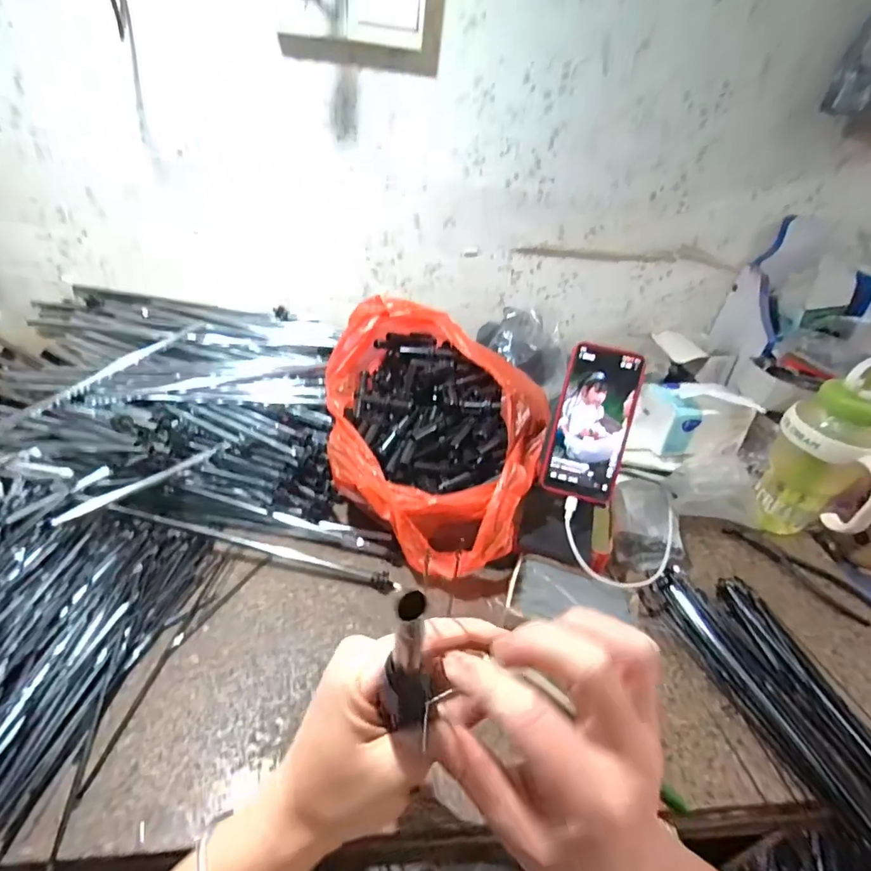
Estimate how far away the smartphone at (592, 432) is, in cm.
54.2
